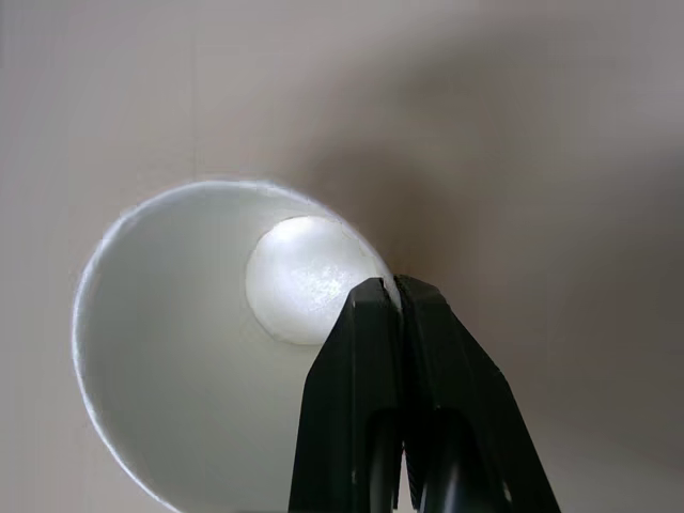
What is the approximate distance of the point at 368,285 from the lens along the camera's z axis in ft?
0.28

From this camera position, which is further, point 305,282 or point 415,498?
point 305,282

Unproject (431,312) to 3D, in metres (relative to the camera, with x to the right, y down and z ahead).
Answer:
(0.015, 0.010, 0.074)

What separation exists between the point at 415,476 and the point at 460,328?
0.082ft

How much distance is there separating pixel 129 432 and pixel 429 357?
2.53 inches

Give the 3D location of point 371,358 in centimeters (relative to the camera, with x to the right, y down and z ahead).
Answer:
(0.4, 1.6, 6.6)

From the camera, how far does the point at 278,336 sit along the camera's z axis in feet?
0.48

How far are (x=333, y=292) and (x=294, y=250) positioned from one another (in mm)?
19

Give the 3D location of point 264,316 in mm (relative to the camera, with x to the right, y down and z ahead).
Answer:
(-27, 21, 145)

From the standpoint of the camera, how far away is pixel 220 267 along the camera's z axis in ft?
0.43

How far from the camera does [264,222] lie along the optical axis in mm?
130

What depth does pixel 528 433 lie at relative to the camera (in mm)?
60

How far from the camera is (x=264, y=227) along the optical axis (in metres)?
0.13

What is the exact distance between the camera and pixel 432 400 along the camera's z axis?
61mm

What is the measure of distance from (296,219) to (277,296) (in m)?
0.03

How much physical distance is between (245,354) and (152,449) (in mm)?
51

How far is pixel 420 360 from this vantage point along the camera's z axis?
66 millimetres

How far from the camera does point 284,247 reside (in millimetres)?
138
